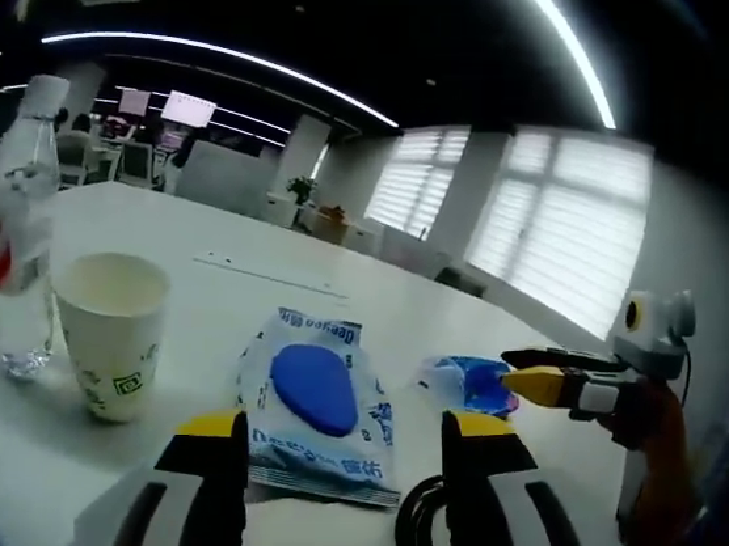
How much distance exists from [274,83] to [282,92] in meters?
0.295

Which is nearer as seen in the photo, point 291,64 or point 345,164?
point 291,64

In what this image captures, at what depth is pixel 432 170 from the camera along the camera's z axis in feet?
12.202

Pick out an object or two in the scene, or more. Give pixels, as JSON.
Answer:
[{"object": "black cable", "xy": [417, 529]}]

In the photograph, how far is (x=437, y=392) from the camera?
278 mm

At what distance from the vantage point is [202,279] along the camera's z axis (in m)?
0.327

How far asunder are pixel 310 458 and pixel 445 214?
11.233 feet

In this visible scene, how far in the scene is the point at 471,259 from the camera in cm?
280.0

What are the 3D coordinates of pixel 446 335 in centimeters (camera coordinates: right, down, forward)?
(17.1, 12.9, 55.0)

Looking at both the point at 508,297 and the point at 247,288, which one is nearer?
the point at 247,288

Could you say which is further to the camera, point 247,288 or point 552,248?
point 552,248

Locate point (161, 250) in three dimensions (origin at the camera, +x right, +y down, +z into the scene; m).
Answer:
(-0.313, -0.039, 0.348)

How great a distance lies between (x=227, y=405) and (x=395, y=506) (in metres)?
0.132

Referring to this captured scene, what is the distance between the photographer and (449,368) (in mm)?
276

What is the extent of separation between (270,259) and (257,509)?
1.628ft

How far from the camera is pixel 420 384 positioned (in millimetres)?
297

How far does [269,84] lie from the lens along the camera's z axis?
407.5 cm

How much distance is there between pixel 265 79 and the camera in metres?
3.906
